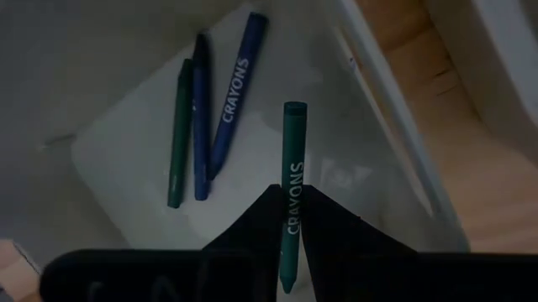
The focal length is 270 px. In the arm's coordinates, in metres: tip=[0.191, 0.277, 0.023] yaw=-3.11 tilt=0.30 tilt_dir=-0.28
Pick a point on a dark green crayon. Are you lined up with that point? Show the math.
Dark green crayon: at (292, 189)
Spot straight below the gripper: (309, 172)
Offset right in the picture ≈ 0.001 m
Offset up in the picture ≈ 0.010 m (as if seen from straight overhead; perspective puts the point's pixel below the landing spot)
Picture right, in the arm's axes = (cos(yaw), sin(yaw)) = (cos(-3.11), sin(-3.11)) = (-1.000, -0.032)
Picture up, in the arm's axes = (-sin(yaw), cos(yaw)) = (0.032, -1.000)
Move = offset right * picture right + offset up * picture up = 0.001 * (-1.000, -0.032) + 0.010 * (0.032, -1.000) = (-0.001, -0.010) m
Target = tip + move = (0.191, 0.277) + (-0.001, -0.010) = (0.190, 0.267) m
Length of the move = sqrt((-0.001)^2 + (-0.010)^2) = 0.010 m
Lined up (within 0.02 m)? 0.010 < 0.02, so yes
